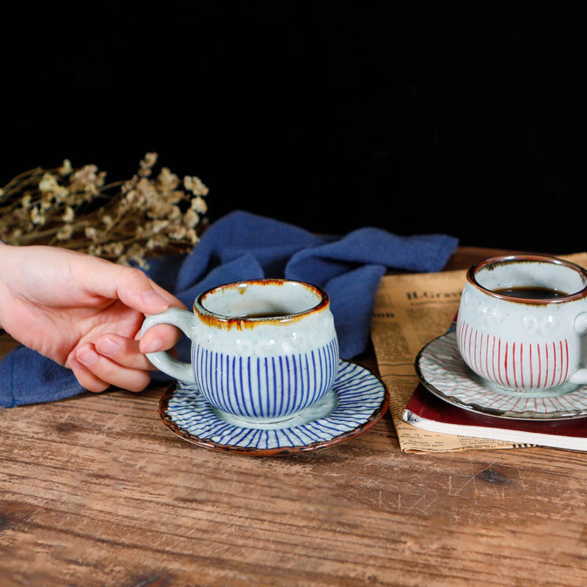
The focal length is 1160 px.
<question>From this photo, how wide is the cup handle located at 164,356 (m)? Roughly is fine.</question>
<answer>About 0.03m.</answer>
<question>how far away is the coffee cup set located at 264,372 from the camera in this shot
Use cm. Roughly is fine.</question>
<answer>About 72cm.</answer>
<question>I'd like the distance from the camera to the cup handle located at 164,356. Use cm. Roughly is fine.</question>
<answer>About 78cm.</answer>
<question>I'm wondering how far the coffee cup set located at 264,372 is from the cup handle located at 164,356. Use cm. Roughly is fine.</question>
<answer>About 9cm.</answer>
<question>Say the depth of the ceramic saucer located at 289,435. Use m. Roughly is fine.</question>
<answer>About 0.73m.</answer>
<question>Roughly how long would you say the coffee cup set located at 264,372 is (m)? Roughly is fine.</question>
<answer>About 0.16m.</answer>
